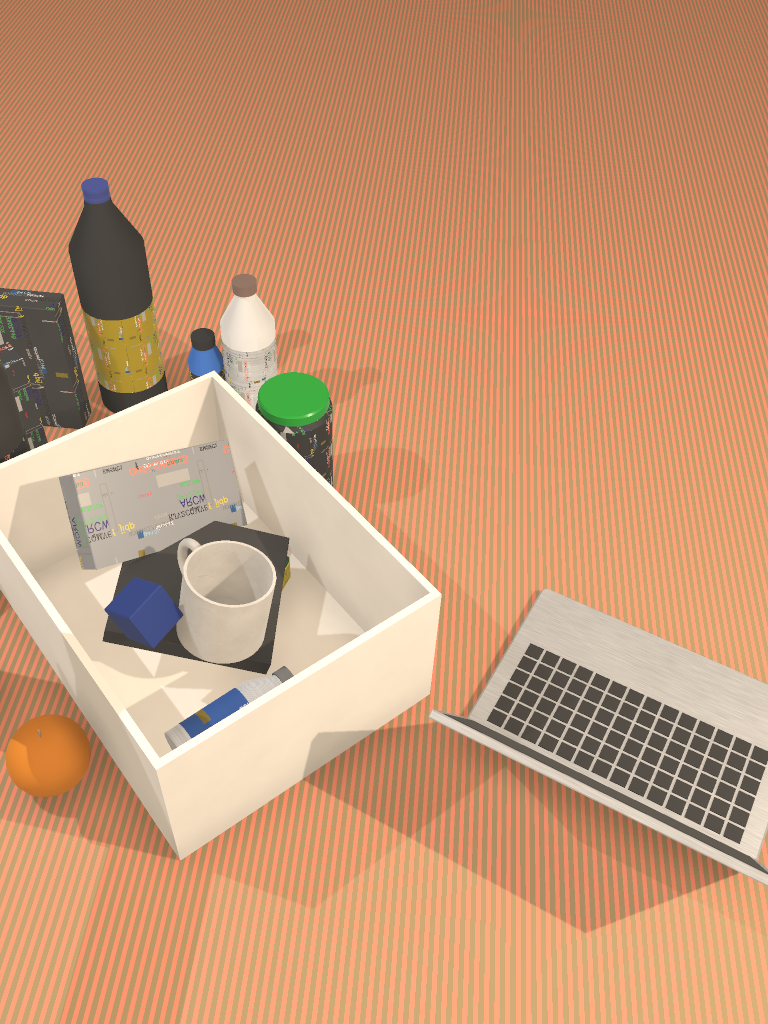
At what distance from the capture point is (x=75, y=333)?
146.6 centimetres

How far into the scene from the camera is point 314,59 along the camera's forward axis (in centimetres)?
210.5

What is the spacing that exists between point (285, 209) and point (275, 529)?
73.2 centimetres

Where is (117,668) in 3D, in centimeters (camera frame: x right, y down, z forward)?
(-28.2, 16.6, 107.8)

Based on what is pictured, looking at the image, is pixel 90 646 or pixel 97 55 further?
pixel 97 55

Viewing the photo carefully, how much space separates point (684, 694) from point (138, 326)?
770 millimetres

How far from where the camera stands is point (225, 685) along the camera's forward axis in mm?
1068

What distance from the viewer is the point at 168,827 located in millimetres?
907

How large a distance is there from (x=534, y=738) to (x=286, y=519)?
0.37 metres

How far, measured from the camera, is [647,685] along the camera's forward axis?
107.5 cm

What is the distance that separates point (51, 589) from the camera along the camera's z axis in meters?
1.15

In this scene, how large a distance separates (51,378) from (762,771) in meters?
0.93

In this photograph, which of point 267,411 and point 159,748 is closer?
point 159,748

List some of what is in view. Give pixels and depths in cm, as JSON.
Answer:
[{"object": "bottle", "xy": [248, 340], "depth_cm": 124.7}, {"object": "laptop", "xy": [632, 727], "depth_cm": 104.0}]

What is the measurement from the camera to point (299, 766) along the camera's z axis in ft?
3.21

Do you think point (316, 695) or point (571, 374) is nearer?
point (316, 695)

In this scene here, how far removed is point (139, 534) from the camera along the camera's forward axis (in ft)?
3.46

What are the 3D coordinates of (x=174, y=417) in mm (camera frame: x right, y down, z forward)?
(-236, -107, 1151)
